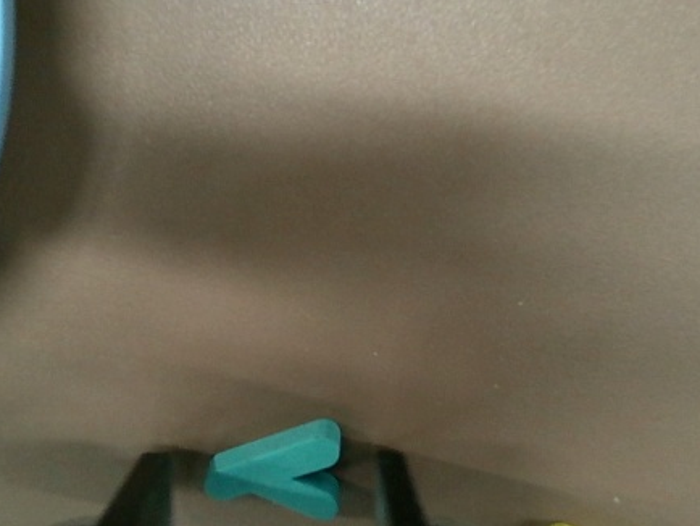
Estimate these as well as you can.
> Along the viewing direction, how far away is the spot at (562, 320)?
14.3 centimeters
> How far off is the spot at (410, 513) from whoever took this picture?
13.0 centimeters
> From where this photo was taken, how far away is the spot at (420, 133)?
13.1 centimeters
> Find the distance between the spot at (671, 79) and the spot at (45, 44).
12.7 centimeters
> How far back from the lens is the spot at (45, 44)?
12.3 centimeters
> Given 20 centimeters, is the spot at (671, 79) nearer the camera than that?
yep
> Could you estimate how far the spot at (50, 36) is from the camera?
12.3 centimeters
